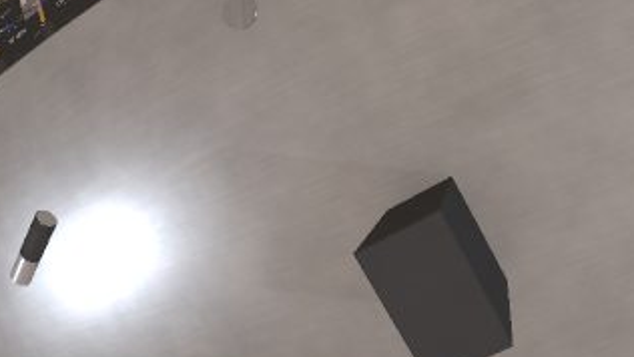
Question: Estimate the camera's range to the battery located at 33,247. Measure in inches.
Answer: approximately 15.2 inches

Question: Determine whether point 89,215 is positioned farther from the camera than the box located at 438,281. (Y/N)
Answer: Y

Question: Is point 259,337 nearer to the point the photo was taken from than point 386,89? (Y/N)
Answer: N

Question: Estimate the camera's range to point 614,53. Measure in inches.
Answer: approximately 10.7 inches

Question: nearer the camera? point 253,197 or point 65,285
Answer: point 253,197

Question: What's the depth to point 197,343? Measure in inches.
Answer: approximately 14.8 inches

